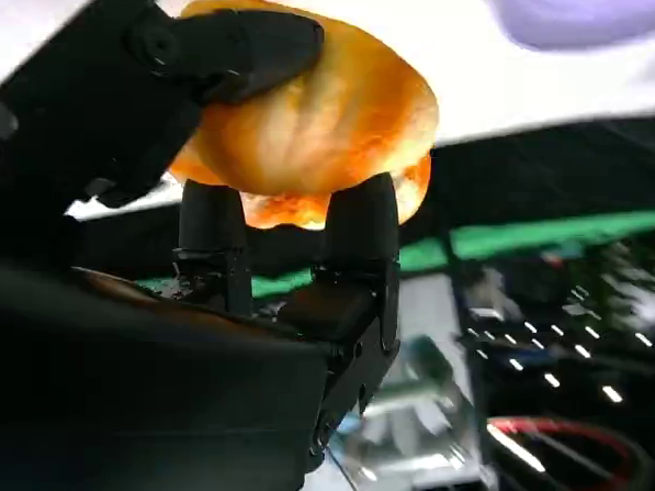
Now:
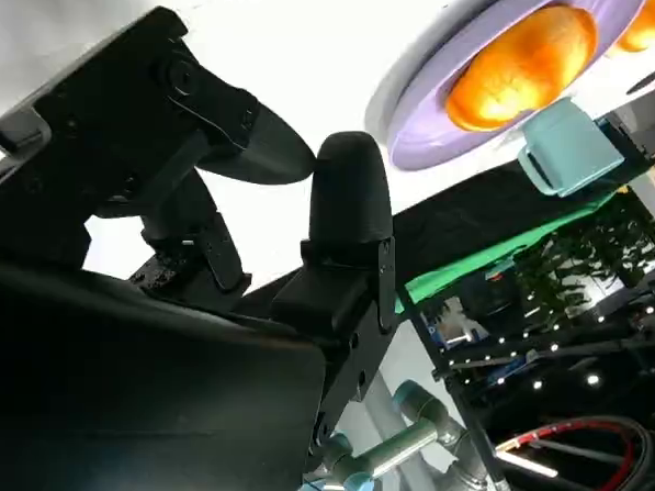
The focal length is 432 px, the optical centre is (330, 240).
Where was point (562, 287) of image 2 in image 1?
[614, 292]
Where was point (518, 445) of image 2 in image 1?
[515, 430]
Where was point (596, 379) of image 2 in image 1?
[614, 394]
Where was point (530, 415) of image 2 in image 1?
[535, 405]
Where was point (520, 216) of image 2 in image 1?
[612, 195]
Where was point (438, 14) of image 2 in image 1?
out of view
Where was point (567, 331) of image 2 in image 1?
[602, 338]
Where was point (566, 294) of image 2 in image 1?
[615, 302]
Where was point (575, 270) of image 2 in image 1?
[636, 281]
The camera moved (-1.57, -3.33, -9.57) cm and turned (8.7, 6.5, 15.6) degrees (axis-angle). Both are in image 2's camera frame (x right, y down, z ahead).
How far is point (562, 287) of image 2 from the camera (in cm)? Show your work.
Match in image 1: (614, 292)
Lens distortion: small
Corrected for the turn = (614, 292) rotated by (-8.7, -6.5, -15.6) degrees = (564, 285)
Disparity in x = 564 - 562 = 2 px, too small to triangulate
Depth by eye: about 400.6 cm
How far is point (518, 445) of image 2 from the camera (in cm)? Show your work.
Match in image 1: (515, 430)
Lens distortion: small
Corrected for the turn = (515, 430) rotated by (-8.7, -6.5, -15.6) degrees = (524, 448)
Disparity in x = 524 - 518 = 6 px, too small to triangulate
Depth by eye: about 465.0 cm
